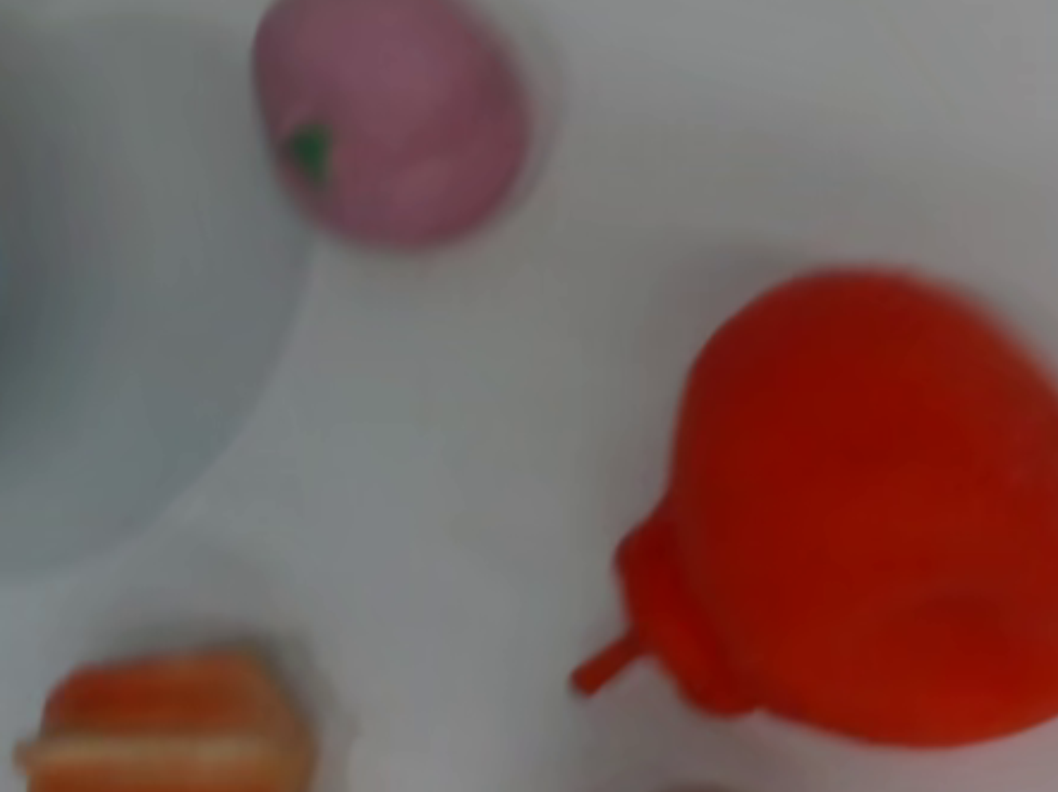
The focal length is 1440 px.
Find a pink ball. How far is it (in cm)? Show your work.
Pixel: (396, 111)
Edges: (272, 145), (510, 59)
Span in the image = sqrt((510 - 272)**2 + (145 - 59)**2) = 253 px
True span ~ 5.5 cm
Distance from the camera = focal length * true span / span in the image = 1440 * 5.5 / 253 = 31.3 cm
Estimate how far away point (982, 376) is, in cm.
23.1
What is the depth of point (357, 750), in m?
0.300
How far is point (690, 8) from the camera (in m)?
0.327
